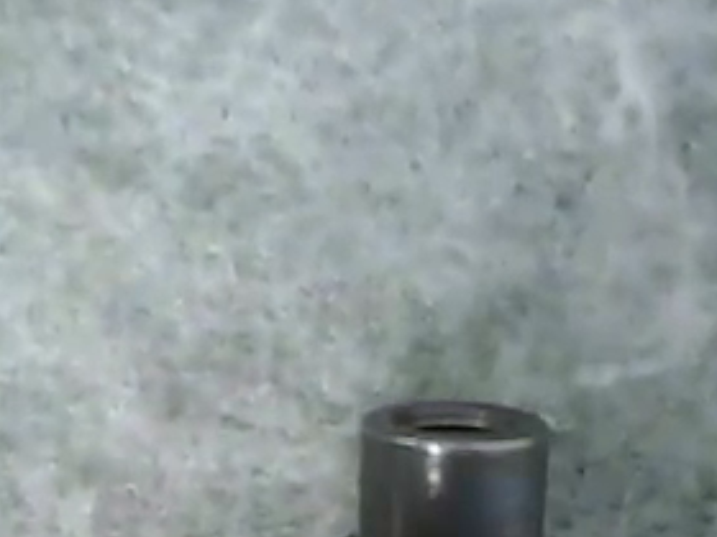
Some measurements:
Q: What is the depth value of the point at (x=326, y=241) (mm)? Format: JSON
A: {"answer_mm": 135}
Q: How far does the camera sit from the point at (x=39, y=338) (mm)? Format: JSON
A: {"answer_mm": 137}
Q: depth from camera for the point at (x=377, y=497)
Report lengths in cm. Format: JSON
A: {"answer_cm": 11.6}
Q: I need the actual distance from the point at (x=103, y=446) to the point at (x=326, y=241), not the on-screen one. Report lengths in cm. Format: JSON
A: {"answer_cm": 3.5}
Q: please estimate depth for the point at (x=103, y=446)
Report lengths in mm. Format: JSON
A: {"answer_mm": 137}
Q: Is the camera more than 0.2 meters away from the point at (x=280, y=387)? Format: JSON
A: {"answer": false}
